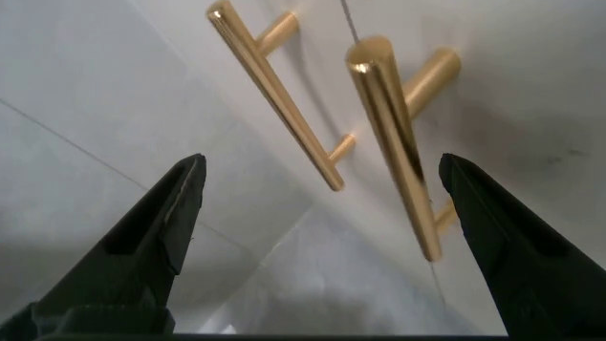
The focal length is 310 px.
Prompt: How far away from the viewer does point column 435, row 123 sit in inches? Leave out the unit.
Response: 6

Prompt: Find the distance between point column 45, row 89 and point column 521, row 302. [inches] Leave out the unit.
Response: 22

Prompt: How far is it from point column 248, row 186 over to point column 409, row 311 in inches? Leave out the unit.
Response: 17

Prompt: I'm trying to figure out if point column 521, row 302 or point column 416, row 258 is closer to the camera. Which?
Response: point column 521, row 302

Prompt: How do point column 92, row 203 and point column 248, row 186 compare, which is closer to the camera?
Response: point column 92, row 203

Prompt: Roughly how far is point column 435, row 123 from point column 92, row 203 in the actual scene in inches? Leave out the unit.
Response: 23

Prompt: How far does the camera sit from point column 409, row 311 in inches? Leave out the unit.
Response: 26

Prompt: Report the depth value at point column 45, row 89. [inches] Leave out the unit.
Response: 17

